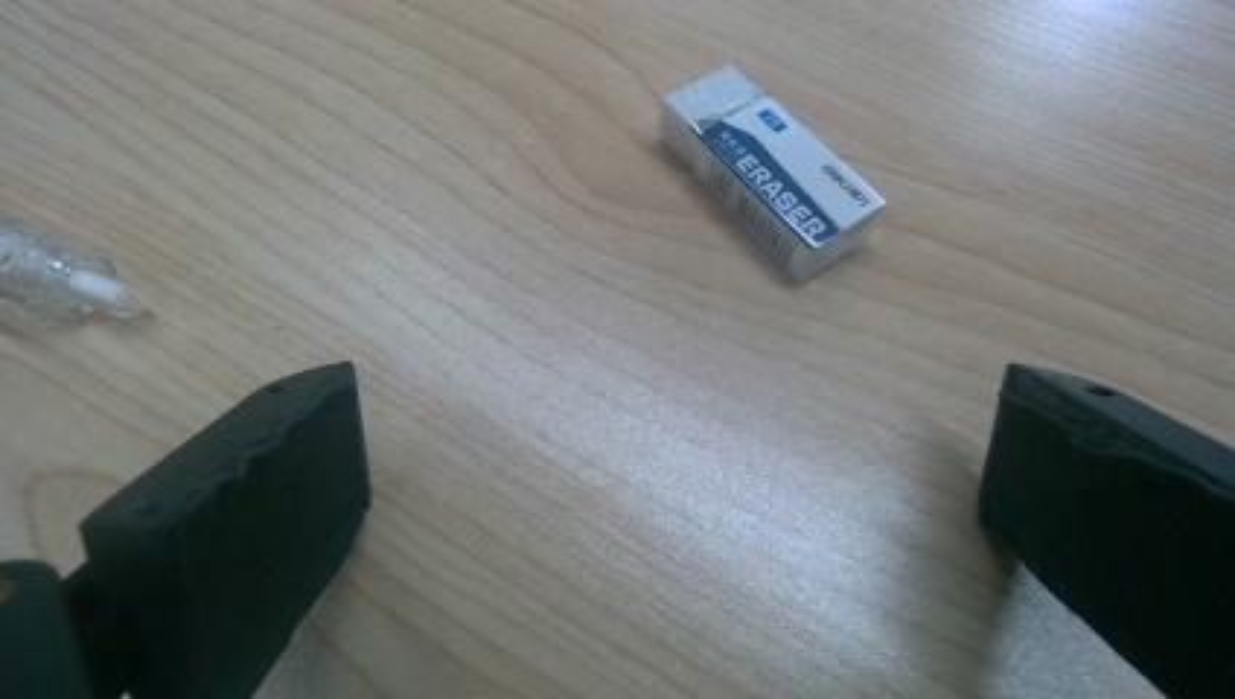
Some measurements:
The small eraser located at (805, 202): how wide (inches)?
My estimate is 0.8 in.
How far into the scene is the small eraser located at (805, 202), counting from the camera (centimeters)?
It's about 10.9 cm away.
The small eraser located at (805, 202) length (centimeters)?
4.5 cm end to end.
